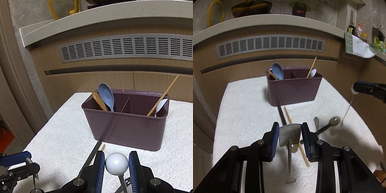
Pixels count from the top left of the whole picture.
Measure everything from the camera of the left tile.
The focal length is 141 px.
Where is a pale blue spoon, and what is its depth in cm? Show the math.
Position in the image: (106, 97)
Edge pixels: (100, 83), (113, 108)
Apparent size = √((113 - 100)² + (108 - 83)²) = 28 px
Real size ≈ 7.0 cm
Depth = focal length × real size / apparent size = 141 × 7.0 / 28 = 35.2 cm
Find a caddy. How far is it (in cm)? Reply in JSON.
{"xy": [128, 127], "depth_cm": 29.1}
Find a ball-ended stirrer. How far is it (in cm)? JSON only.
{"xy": [116, 164], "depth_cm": 11.0}
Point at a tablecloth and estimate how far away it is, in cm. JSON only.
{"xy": [186, 146], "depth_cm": 30.8}
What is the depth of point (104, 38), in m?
0.417
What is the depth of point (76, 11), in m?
0.618
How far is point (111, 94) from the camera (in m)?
0.342
